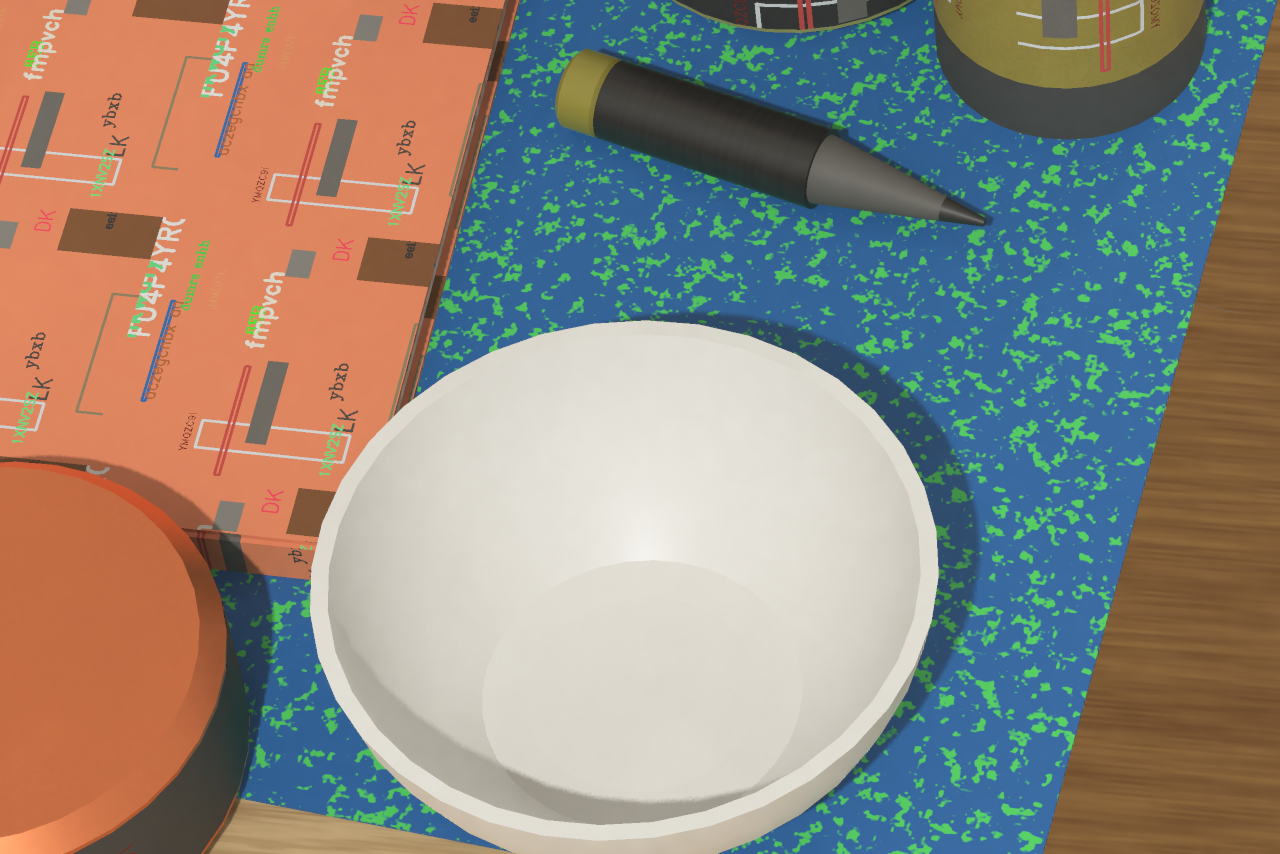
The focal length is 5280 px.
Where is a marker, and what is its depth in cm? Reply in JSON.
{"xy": [738, 141], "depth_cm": 97.6}
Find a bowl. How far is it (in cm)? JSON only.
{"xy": [626, 590], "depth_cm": 93.1}
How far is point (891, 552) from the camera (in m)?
0.903
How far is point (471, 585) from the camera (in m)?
0.926
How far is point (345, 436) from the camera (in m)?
0.948
